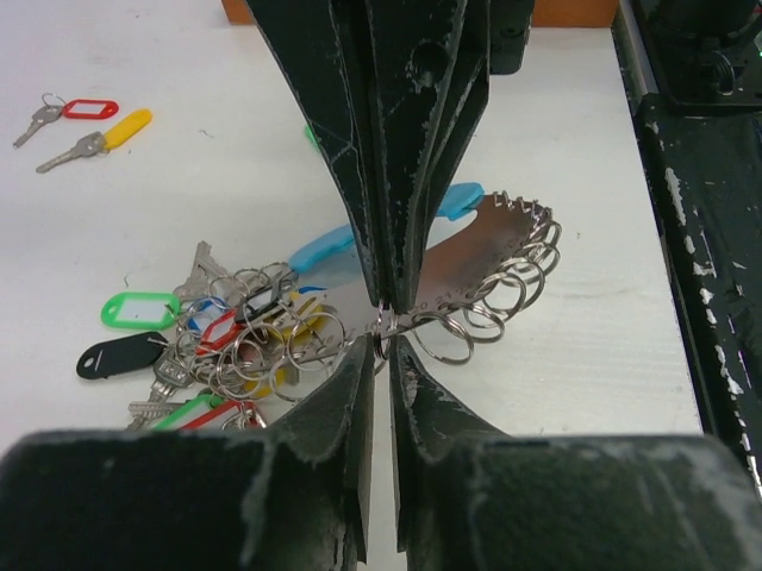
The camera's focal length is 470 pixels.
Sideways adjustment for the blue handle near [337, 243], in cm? 2.5 cm left.
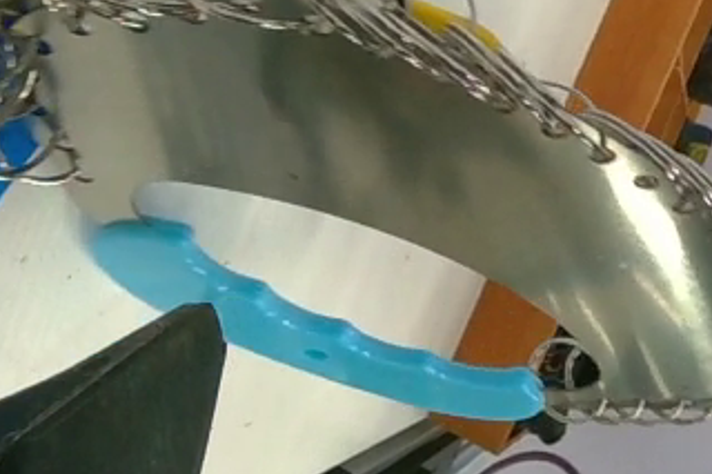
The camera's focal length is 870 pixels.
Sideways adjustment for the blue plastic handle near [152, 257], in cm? 6.7 cm left.
